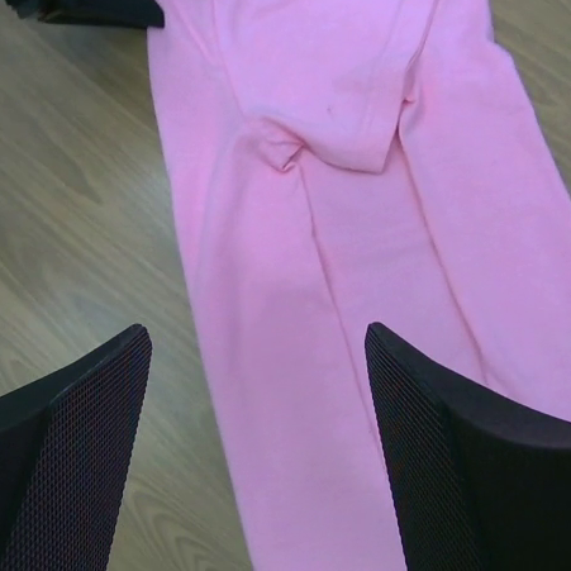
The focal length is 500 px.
Operator: tcp to the shirt at <371, 217> along the approach axis, how far
(A) 15.7 centimeters
(B) 62.9 centimeters
(C) 7.8 centimeters
(D) 31.4 centimeters
Robot: A
Operator: The shirt at <371, 217> sits on which side of the fingers, left or right?
(A) right
(B) left
Robot: A
